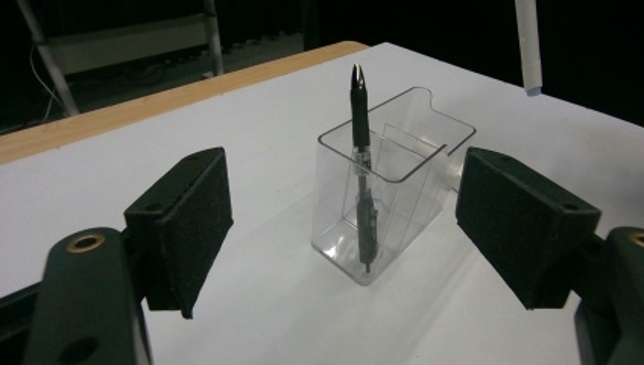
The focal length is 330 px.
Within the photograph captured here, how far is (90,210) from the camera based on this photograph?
0.284 meters

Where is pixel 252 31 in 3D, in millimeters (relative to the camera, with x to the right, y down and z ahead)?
(-548, -1205, 2612)

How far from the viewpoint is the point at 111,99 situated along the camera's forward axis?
1825 millimetres

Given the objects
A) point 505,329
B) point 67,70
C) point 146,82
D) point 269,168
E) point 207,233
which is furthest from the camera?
point 146,82

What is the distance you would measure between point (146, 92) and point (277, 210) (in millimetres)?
1981

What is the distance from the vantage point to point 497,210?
0.303 feet

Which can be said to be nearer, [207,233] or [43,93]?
[207,233]

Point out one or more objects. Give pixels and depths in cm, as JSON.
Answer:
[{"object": "holder", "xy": [403, 183], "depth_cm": 18.3}]

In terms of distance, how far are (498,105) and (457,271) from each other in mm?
338

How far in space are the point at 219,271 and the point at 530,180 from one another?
21.9cm

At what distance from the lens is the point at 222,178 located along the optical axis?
10.2cm

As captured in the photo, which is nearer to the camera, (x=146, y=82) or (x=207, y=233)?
(x=207, y=233)

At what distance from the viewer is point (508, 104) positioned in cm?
49.9

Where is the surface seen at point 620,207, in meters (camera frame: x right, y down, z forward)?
(0.300, 0.025, 0.328)

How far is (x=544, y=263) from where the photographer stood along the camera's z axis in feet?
0.255

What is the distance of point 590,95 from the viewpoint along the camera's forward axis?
0.669 metres

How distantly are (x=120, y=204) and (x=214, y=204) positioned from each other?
9.73 inches

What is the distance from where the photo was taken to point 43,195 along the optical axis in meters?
0.295
